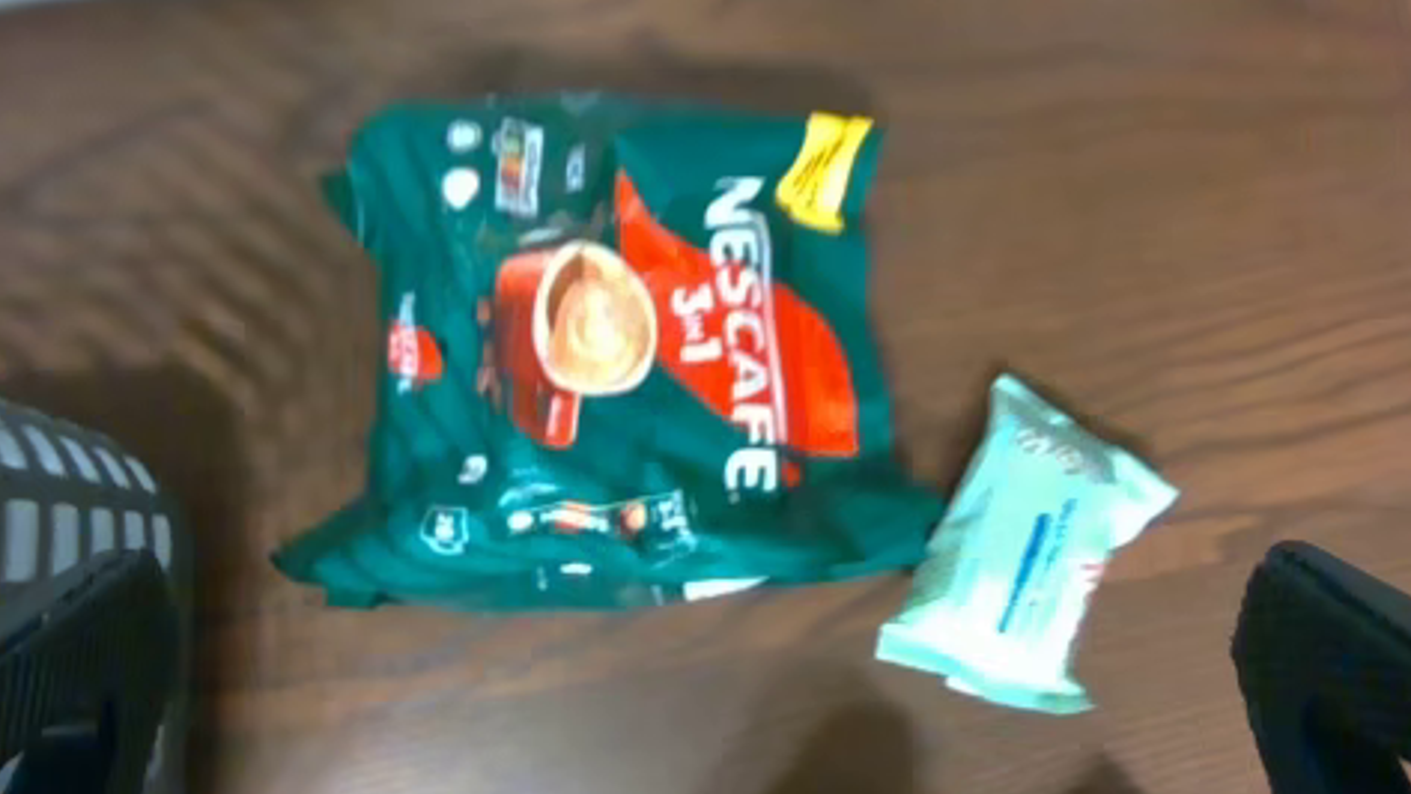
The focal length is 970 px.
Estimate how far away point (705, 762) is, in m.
0.393
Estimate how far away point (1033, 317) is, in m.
0.441
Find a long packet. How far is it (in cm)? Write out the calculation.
Location: (1057, 496)
Opposite edges: (973, 695), (1091, 437)
Size in the image = √((1091 - 973)² + (695 - 437)²) = 284 px
Actual size ≈ 11.4 cm
Distance from the camera = focal length · actual size / size in the image = 970 · 11.4 / 284 = 38.9 cm
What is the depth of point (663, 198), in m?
0.378
